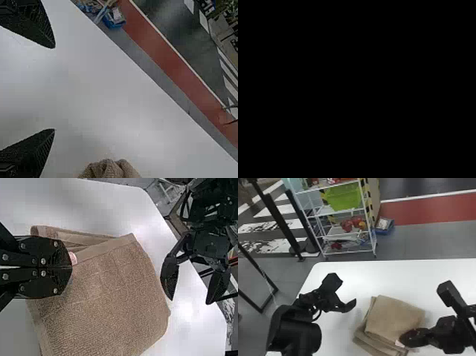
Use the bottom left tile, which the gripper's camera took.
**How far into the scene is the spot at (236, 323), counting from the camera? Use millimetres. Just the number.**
3169

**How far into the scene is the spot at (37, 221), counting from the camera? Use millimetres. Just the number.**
250

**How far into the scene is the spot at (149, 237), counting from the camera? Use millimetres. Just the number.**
457

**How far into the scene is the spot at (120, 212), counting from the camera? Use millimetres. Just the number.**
419

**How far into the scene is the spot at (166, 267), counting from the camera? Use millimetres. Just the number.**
319

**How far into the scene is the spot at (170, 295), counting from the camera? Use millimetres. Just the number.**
333

